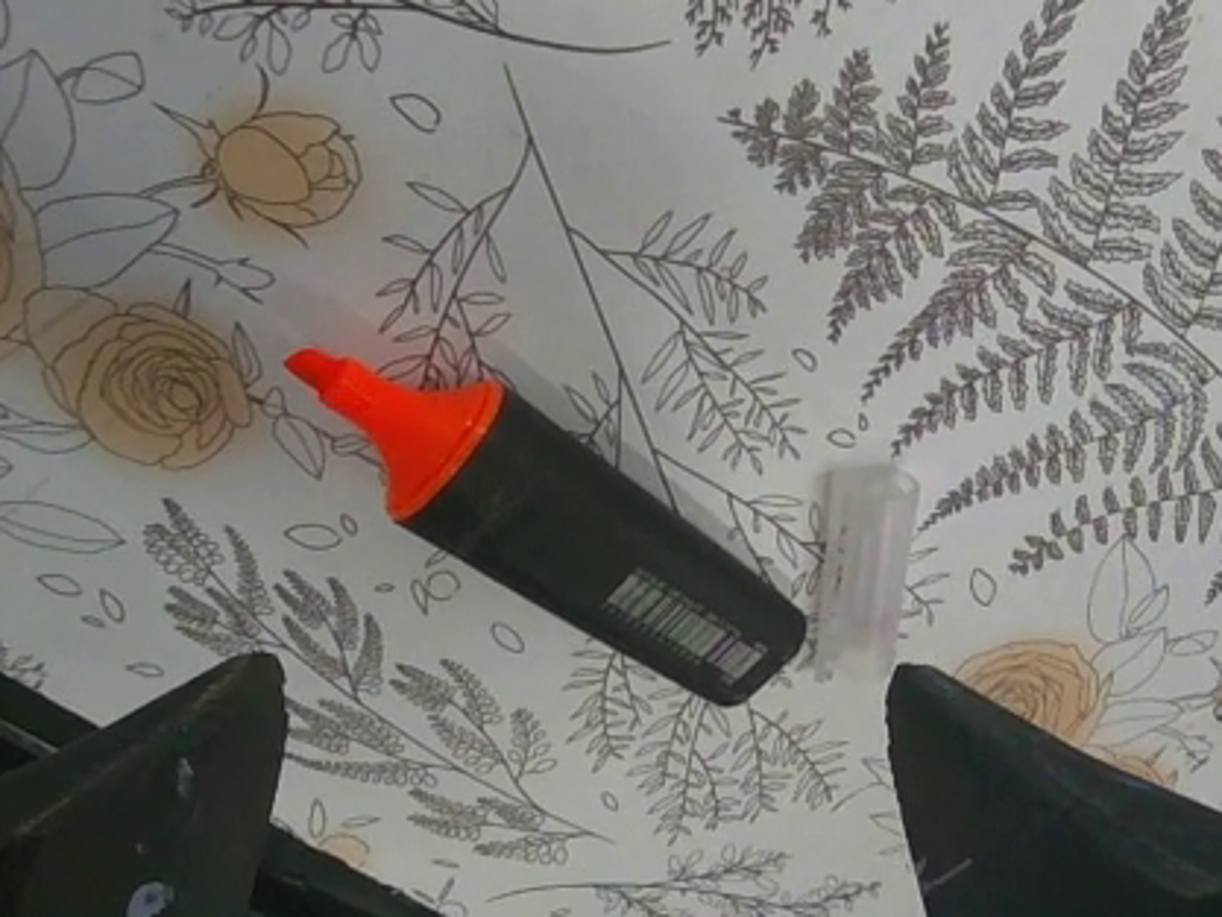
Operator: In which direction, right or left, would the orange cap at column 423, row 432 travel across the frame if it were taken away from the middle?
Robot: left
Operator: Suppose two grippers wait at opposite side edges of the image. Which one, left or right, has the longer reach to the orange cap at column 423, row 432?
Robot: right
